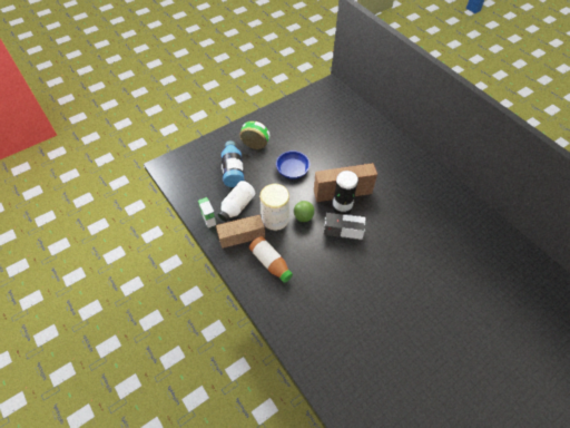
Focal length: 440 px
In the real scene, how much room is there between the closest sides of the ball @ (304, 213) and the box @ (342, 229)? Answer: about 3.1 cm
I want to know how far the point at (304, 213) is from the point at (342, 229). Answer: about 10.5 cm
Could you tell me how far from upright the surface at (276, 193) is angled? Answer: about 90 degrees
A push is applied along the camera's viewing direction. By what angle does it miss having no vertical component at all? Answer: about 56 degrees
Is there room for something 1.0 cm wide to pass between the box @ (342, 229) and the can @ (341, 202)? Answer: yes
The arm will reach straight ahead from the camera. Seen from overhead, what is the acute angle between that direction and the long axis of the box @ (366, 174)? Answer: about 79 degrees
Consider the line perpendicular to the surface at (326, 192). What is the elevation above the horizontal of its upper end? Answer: about 0 degrees
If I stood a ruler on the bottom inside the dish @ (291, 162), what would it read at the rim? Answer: about 2.1 cm
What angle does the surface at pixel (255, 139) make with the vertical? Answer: about 0 degrees
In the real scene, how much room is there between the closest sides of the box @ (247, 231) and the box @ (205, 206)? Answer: about 3.3 cm
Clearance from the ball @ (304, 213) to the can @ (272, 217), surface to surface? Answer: about 1.2 cm
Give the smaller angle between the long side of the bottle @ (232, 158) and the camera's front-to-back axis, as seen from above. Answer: about 9 degrees
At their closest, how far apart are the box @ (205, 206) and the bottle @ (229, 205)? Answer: about 1.1 cm
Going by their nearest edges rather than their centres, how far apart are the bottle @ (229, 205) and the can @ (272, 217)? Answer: about 4.7 cm
